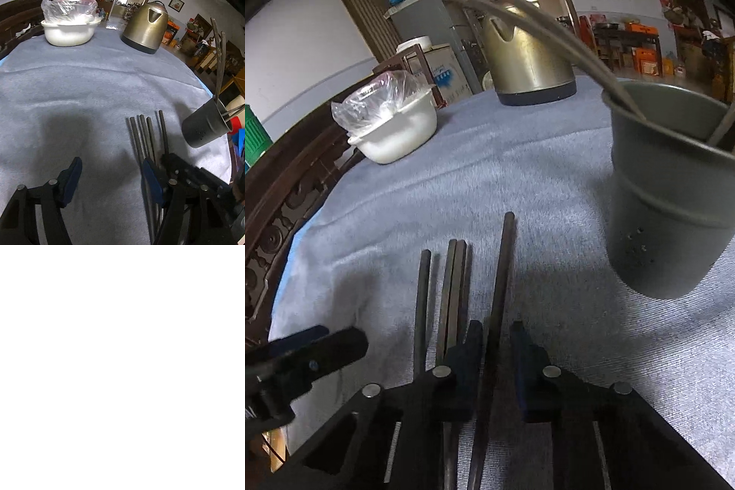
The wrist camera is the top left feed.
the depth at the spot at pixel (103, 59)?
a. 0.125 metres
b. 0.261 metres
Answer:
b
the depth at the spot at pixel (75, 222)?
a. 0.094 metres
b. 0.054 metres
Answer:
a
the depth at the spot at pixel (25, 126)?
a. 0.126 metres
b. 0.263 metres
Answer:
a
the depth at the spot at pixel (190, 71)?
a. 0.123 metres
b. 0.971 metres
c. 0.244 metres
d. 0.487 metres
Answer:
d
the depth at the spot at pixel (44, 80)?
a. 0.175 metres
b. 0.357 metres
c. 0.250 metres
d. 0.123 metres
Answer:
a
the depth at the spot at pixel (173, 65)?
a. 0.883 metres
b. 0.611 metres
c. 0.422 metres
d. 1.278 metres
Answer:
c
